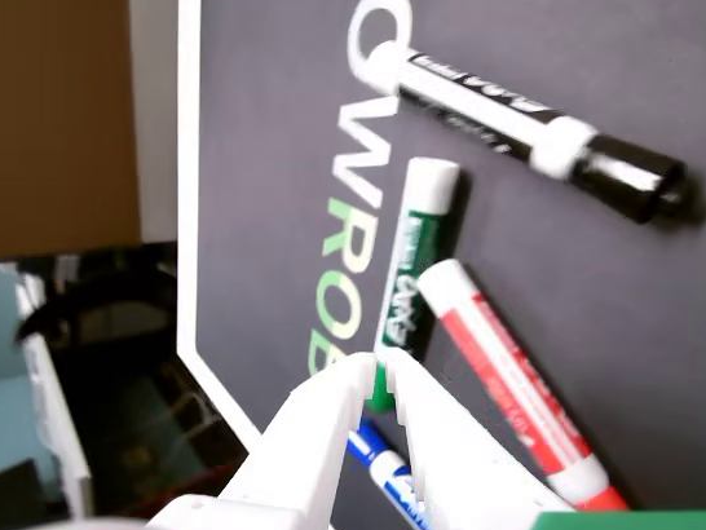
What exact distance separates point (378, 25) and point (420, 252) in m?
0.110

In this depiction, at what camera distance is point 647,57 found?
91 millimetres

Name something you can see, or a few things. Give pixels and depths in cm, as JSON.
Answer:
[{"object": "black marker", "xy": [526, 119], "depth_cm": 10.2}, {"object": "red marker", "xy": [513, 376], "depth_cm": 11.5}, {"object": "blue marker", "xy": [383, 466], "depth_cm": 16.7}, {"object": "green marker", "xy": [413, 260], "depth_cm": 13.8}]

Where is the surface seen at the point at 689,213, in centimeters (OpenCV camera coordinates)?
(9.3, -1.4, 8.8)

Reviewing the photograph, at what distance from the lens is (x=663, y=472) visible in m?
0.098

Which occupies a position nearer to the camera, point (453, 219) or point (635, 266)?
point (635, 266)

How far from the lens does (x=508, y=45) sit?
0.117 meters

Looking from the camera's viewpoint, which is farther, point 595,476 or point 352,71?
point 352,71

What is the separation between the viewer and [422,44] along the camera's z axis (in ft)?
0.459

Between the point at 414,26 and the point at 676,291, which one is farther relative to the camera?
the point at 414,26

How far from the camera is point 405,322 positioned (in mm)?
145

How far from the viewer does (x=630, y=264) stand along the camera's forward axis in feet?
0.325

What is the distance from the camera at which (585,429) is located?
11.3 cm

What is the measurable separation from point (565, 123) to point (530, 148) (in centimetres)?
1.0

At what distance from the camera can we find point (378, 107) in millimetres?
159

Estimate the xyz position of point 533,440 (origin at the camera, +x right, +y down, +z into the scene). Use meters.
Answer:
(0.063, 0.062, 0.110)

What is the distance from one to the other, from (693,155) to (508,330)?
0.075 m

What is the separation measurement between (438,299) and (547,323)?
0.039 meters
